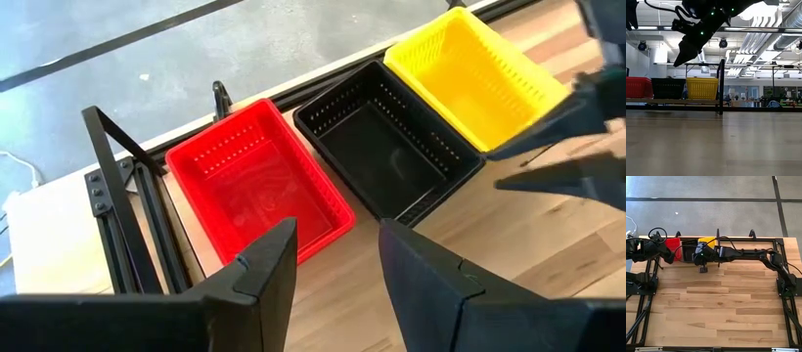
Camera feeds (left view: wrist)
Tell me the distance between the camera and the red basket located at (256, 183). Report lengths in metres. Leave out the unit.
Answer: 0.358
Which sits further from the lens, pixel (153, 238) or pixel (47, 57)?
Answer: pixel (47, 57)
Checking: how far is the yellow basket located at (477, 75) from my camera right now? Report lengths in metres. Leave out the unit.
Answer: 0.381
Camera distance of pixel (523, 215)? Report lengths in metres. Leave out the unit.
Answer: 0.379
